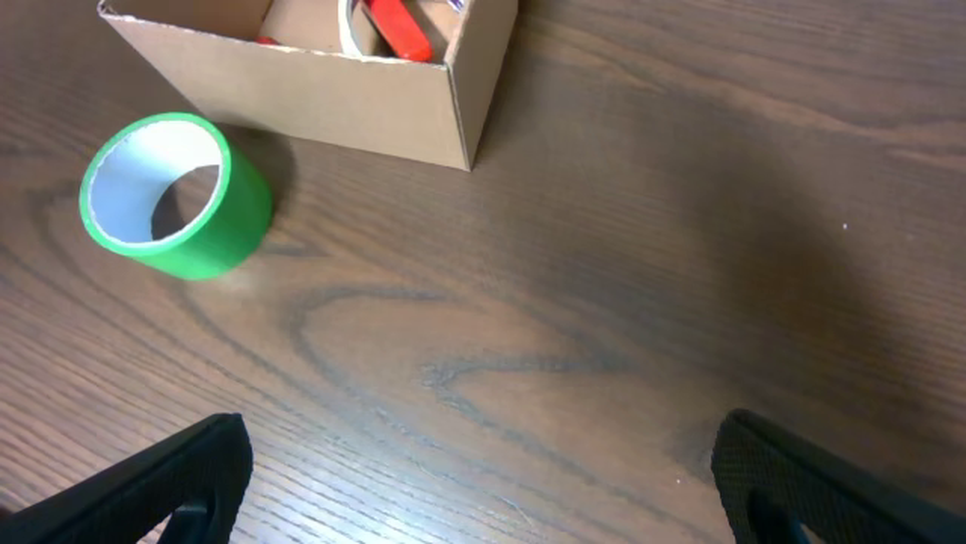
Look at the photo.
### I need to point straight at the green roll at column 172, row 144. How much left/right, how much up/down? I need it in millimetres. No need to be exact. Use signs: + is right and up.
(-192, 17)

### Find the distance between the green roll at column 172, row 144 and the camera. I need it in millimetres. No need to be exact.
302

